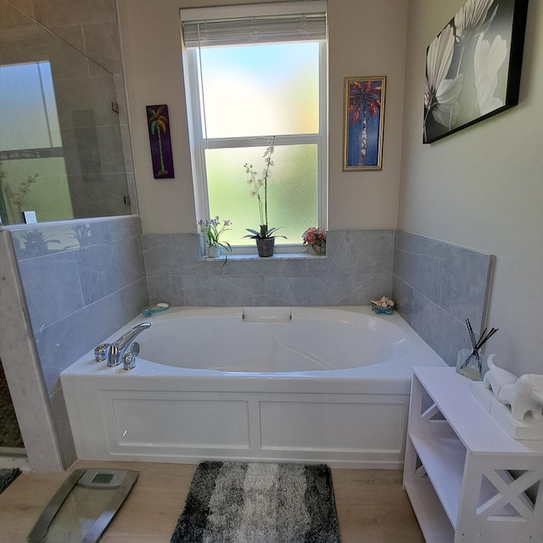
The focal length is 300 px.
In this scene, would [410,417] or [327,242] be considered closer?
[410,417]

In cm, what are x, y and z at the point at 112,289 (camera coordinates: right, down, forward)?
(-100, 11, 189)

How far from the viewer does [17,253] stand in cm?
125

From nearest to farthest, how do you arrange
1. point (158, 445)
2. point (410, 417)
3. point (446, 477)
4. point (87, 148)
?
point (446, 477) < point (410, 417) < point (158, 445) < point (87, 148)

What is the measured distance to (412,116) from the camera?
1805mm

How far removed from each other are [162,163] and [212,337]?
1284mm

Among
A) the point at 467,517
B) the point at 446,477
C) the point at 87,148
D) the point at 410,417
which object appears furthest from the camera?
the point at 87,148

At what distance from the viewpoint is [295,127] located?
7.16ft

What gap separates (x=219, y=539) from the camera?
1.14m

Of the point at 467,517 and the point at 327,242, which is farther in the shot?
the point at 327,242

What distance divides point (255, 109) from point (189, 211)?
885 millimetres

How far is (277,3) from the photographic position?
6.23 ft

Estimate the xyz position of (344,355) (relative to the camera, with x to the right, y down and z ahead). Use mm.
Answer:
(493, 562, 2020)

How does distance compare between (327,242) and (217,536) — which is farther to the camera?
(327,242)

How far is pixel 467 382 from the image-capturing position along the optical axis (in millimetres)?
1070

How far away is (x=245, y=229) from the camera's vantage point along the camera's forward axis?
93.0 inches

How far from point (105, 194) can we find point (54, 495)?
5.59ft

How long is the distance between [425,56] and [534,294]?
4.60ft

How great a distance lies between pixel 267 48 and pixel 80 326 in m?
2.14

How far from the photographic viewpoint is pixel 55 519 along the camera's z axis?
125 centimetres

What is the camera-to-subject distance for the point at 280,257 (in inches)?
86.5

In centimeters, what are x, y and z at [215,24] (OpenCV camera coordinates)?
(-37, -163, 198)

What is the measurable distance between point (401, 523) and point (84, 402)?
1.51m
